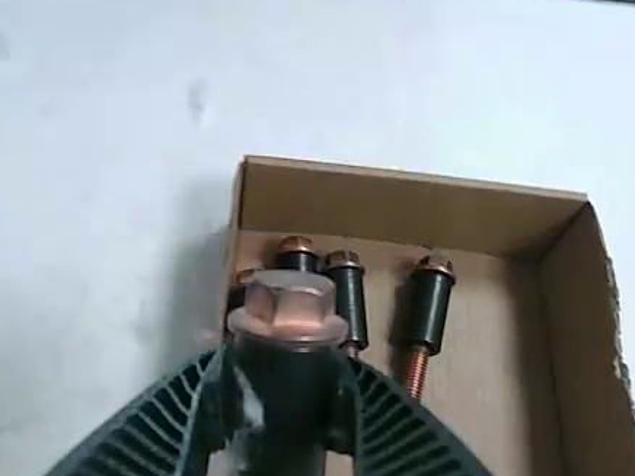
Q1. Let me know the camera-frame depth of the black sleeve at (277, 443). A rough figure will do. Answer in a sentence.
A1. Seen from the camera, the black sleeve at (277, 443) lies at a depth of 12 cm.

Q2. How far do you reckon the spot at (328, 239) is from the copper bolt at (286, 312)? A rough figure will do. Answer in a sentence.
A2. Going straight from the spot at (328, 239) to the copper bolt at (286, 312) covers 20 cm.

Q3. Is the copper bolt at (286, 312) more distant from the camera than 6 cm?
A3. Yep

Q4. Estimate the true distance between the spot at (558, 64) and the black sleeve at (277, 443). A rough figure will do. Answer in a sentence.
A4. The distance separating the spot at (558, 64) and the black sleeve at (277, 443) is roughly 36 cm.

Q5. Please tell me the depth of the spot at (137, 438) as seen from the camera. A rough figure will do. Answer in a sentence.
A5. The camera is separated from the spot at (137, 438) by 10 cm.

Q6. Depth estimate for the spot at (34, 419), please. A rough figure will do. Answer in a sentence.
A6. The distance from the camera to the spot at (34, 419) is 26 cm.

